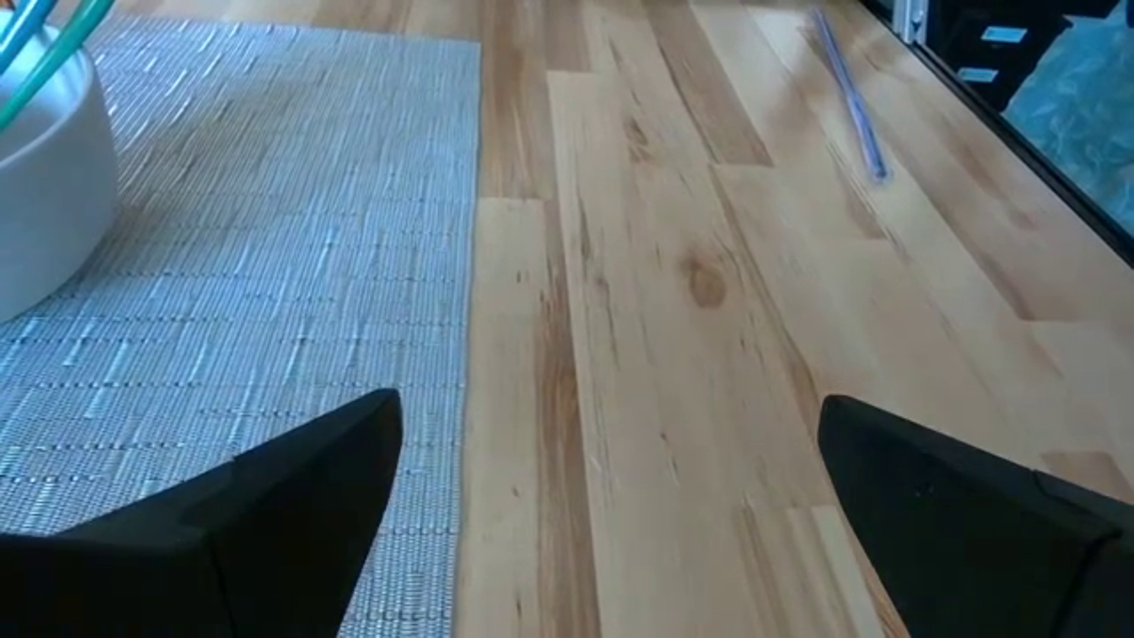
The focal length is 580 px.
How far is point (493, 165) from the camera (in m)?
0.31
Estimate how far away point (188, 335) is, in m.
0.22
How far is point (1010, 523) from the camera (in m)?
0.07
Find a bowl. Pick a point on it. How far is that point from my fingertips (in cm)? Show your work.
Where the fingertips would meet: at (624, 425), depth ≈ 11.0 cm
Bowl: at (57, 142), depth ≈ 17.9 cm
Ahead = object depth - fingertip depth = 17.9 - 11.0 = 6.9 cm
Right of the fingertips ≈ -17.2 cm
Down from the fingertips ≈ -7.6 cm
Total distance = √(ahead² + right² + down²) = √(6.9² + (-17.2)² + (-7.6)²) = 20.0 cm
